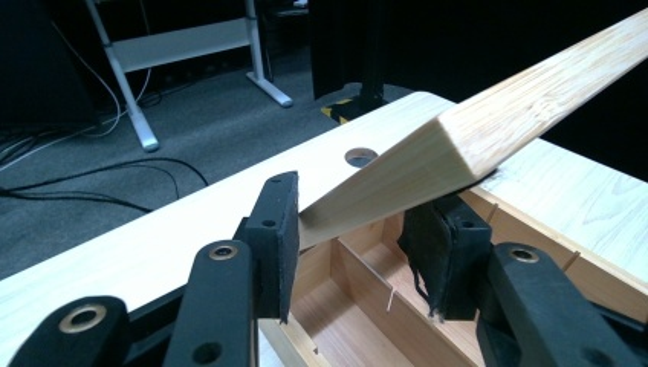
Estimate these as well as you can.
the point at <152, 326> camera range ... 0.06 m
nearer item, the point at <463, 312> vs the point at <370, 228> ... The point at <463, 312>
the point at <370, 228>–the point at <97, 26> distance ... 1.70 m
the point at <627, 254> camera distance ... 0.35 m
Distance (the point at <463, 312>, the point at <352, 72>) ... 1.72 m
Euclidean the point at <627, 254>–the point at <152, 326> ... 0.46 m
the point at <300, 123> z-depth ... 1.79 m
the point at <97, 26> camera range ... 1.45 m
